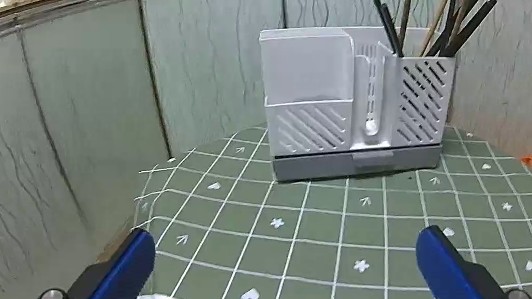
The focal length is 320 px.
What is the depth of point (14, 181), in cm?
48.3
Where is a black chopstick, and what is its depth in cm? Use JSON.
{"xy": [488, 4], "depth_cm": 28.8}
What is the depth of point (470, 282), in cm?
7.2
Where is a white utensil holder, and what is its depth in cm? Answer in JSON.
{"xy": [339, 93], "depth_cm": 37.5}
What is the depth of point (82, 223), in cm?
69.4
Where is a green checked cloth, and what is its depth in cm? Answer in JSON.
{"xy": [322, 254], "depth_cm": 30.8}
